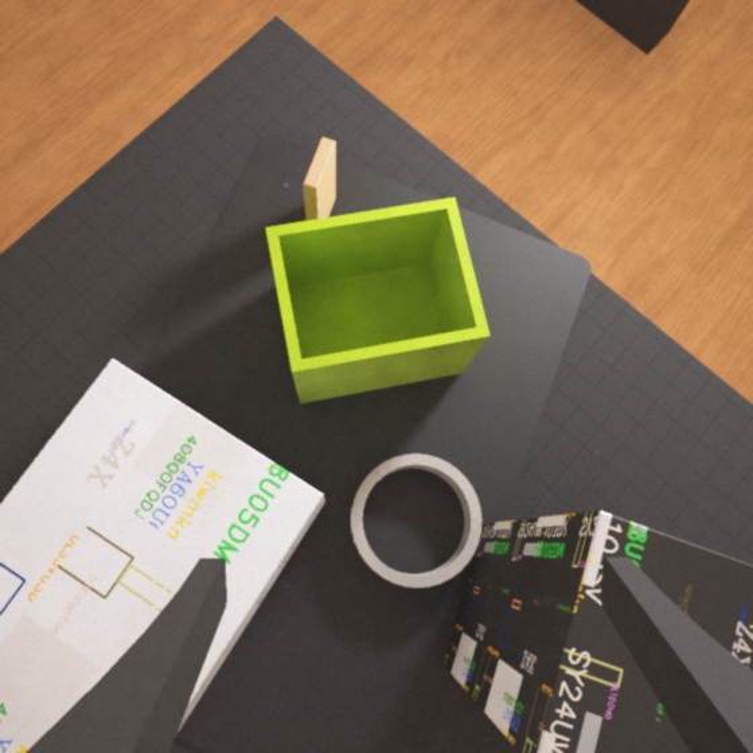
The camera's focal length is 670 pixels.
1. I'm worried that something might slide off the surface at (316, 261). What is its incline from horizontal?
90 degrees
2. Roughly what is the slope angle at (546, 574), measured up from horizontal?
90 degrees
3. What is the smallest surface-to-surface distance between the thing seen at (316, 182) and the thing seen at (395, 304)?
1.2 inches
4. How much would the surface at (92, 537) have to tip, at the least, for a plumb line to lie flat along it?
90 degrees
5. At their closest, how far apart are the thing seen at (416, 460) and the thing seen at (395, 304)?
2.2 inches
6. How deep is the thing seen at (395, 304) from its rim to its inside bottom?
3.6 inches
